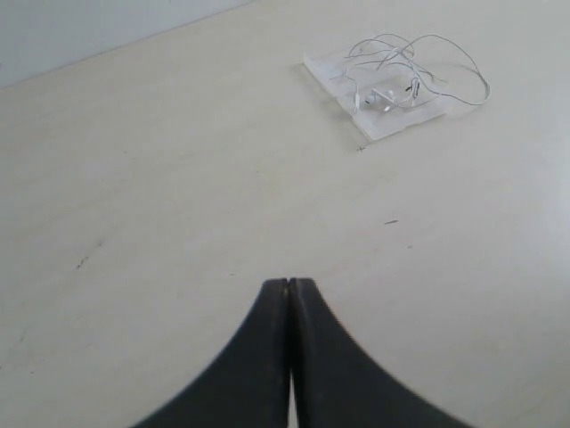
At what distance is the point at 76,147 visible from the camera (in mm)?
540

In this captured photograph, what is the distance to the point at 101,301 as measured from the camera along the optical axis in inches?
15.90

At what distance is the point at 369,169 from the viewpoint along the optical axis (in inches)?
19.01

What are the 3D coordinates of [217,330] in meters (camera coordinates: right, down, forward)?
(-0.056, 0.117, 0.378)

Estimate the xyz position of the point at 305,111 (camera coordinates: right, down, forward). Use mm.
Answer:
(29, -104, 552)

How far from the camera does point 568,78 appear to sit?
21.93 inches

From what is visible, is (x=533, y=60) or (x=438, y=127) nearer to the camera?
(x=438, y=127)

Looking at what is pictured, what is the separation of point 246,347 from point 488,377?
12.77 inches

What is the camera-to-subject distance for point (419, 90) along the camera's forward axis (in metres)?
0.56

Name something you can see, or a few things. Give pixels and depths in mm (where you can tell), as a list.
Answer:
- cable (472, 69)
- case (384, 124): 527 mm

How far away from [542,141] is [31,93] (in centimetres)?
65.7

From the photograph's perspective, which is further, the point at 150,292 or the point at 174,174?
the point at 174,174

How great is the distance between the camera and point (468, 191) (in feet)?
1.49

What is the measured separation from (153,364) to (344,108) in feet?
1.18

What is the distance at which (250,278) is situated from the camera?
0.41m

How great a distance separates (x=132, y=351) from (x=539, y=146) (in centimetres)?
46.3

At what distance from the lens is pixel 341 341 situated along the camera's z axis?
3.30 inches

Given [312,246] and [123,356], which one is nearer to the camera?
[123,356]
